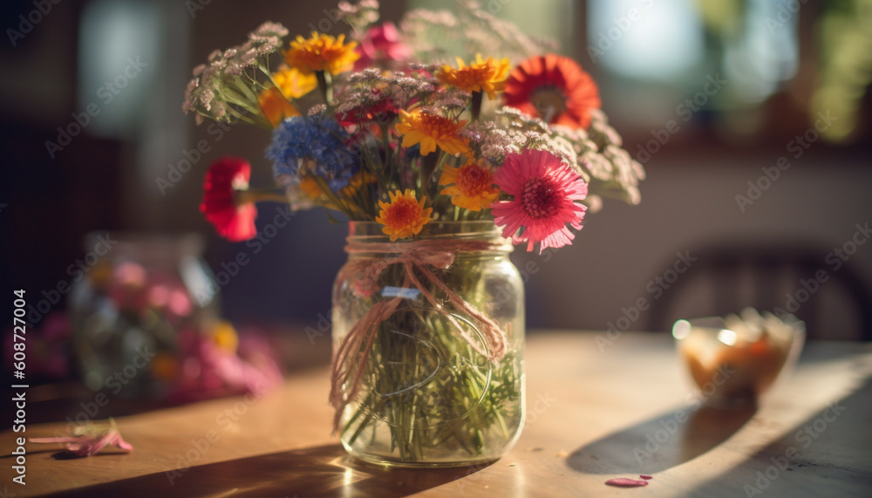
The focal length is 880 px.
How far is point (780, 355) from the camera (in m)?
0.64
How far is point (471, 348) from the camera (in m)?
0.48
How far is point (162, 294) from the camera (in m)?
0.72
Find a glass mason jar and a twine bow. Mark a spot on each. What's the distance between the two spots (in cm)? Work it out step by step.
Glass mason jar: pixel (428, 345), depth ~ 47.4 cm
Twine bow: pixel (385, 309), depth ~ 47.4 cm
Difference across the image ~ 3.0 cm
Depth difference = 47.4 - 47.4 = 0.0 cm
Distance = sqrt(difference across the image**2 + depth difference**2) = sqrt(3.0**2 + 0.0**2) = 3.0 cm
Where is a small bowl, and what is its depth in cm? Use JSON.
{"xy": [739, 353], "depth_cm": 63.5}
